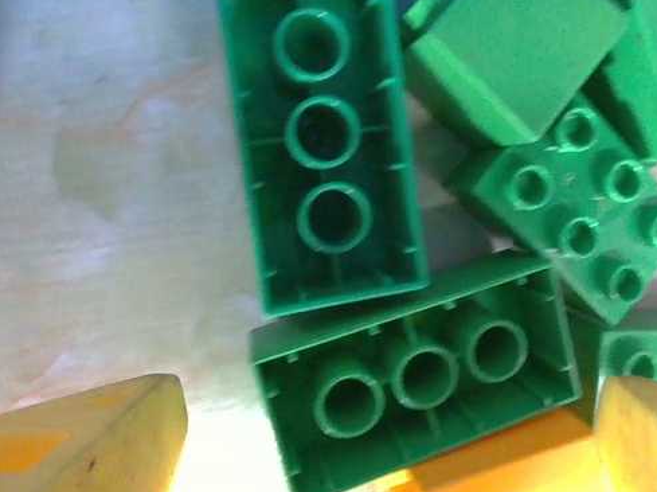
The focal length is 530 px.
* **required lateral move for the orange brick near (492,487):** right
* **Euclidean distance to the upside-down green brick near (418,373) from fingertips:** 0.02 meters
